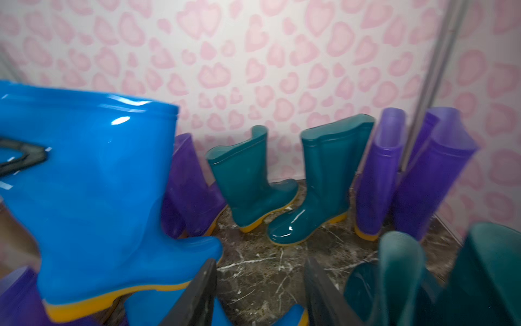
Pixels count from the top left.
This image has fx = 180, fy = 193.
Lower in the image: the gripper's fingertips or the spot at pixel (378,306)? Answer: The spot at pixel (378,306)
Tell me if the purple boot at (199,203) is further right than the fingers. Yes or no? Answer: No
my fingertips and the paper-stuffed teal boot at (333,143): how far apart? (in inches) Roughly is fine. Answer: Approximately 13 inches
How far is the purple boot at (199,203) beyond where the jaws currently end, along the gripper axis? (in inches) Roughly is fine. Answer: Approximately 13 inches
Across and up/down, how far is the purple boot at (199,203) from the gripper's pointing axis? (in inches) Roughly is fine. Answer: Left 7 inches / down 9 inches
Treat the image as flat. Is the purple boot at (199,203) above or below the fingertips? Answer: Above
